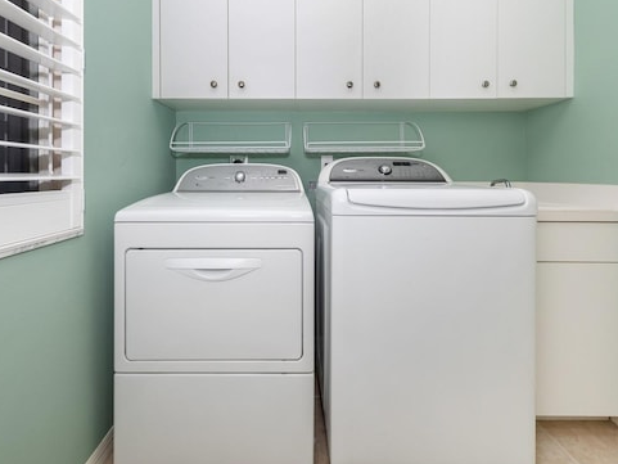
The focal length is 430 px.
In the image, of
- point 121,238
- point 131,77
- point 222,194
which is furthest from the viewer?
point 222,194

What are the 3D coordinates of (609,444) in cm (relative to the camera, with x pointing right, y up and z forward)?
(116, -81, 175)

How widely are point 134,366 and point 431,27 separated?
1917 mm

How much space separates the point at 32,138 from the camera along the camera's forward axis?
47.2 inches

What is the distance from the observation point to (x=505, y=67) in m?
2.04

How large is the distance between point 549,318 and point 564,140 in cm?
92

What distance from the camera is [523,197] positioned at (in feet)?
4.63

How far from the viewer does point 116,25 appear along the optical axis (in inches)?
59.8

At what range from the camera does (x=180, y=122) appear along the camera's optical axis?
7.72 ft

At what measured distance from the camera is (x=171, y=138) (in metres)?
2.31

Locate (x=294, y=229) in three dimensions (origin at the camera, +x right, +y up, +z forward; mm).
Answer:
(-48, 10, 1397)

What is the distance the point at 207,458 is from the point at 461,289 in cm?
100

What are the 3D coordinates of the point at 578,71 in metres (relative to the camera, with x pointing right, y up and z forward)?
(1.25, 0.75, 2.01)

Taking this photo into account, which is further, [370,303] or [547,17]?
[547,17]

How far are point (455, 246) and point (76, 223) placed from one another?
1180 millimetres

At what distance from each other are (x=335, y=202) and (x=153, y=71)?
121 centimetres

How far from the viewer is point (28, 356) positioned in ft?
3.56

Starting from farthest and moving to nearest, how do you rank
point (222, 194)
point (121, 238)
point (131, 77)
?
point (222, 194) > point (131, 77) > point (121, 238)

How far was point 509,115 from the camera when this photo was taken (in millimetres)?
2445

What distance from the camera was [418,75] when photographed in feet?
6.67

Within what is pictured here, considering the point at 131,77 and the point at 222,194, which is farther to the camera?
the point at 222,194

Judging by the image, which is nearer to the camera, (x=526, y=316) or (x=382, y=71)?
(x=526, y=316)

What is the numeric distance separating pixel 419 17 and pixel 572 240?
1200 mm
